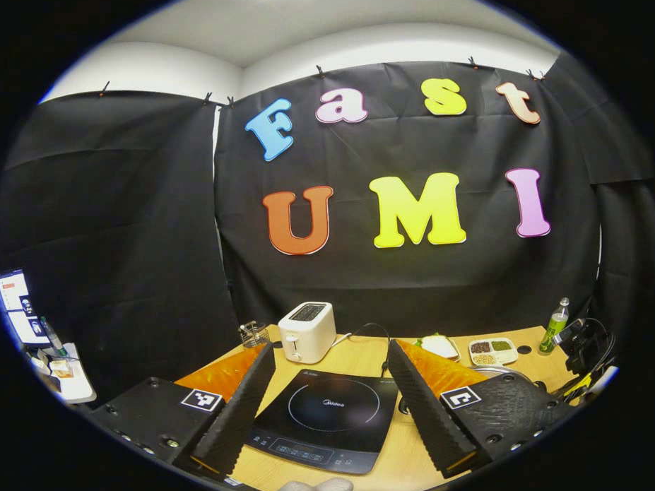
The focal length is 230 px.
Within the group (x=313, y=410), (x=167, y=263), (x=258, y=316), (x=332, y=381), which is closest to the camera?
(x=313, y=410)

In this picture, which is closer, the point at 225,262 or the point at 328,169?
the point at 328,169

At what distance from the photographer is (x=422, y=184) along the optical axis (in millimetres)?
733

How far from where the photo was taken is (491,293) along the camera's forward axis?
65.7cm

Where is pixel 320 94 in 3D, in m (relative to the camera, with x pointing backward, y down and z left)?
(-0.815, -0.786, 0.039)

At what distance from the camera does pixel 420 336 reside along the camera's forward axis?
759mm

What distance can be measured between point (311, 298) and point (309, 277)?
0.318 ft

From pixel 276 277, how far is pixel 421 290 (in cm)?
58.5

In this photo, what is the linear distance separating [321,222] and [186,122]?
90.6cm

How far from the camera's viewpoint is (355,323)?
0.838 m

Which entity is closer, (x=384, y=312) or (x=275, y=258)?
(x=384, y=312)

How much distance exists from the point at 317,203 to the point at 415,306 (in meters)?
0.578

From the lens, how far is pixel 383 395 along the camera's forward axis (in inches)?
14.60

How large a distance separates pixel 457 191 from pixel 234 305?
1.125 meters

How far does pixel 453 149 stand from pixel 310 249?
71.5 cm

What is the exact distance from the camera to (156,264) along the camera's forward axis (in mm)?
716

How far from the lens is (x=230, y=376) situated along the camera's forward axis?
0.300 feet

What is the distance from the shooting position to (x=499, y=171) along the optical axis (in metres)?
0.616

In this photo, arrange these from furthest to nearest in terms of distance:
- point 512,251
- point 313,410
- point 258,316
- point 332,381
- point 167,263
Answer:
point 258,316
point 167,263
point 512,251
point 332,381
point 313,410

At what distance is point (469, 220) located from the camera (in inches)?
26.75

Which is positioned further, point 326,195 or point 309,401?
point 326,195

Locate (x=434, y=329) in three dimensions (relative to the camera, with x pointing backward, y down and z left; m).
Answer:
(-0.741, 0.367, -0.410)

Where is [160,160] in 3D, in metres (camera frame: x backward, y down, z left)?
(-0.717, -0.425, 0.736)
